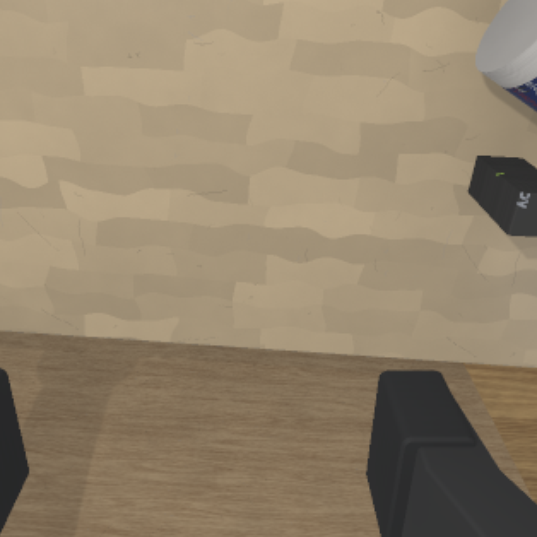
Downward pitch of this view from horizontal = 60 deg
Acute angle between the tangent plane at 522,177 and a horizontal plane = 90 deg
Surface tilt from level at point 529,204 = 1 deg
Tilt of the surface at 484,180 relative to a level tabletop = 90 deg
